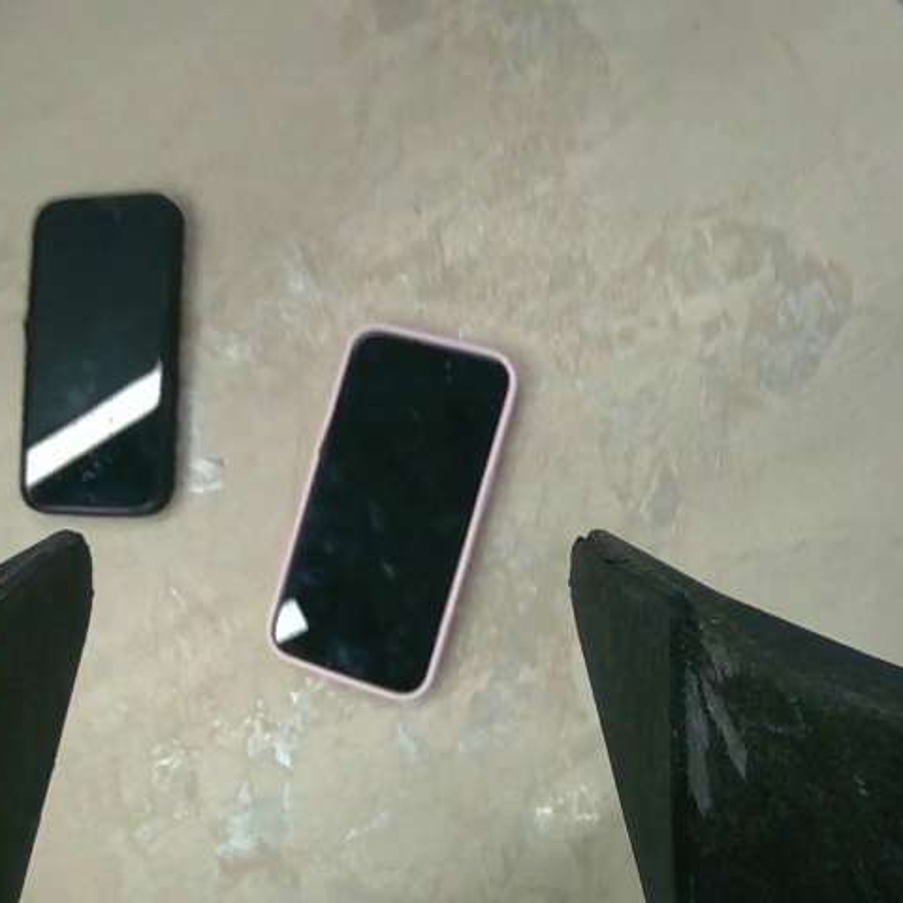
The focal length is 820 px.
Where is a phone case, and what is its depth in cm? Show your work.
Pixel: (104, 300)
Endpoints: (96, 514), (107, 197)
Span in pixels = sqrt((107 - 96)**2 + (514 - 197)**2) = 317 px
Actual span ~ 14.7 cm
Distance from the camera = focal length * actual span / span in pixels = 820 * 14.7 / 317 = 38.0 cm
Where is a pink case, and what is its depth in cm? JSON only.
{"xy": [371, 330], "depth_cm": 35.0}
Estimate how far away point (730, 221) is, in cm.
33.2
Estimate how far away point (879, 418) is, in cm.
31.6
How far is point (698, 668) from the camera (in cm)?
9.7
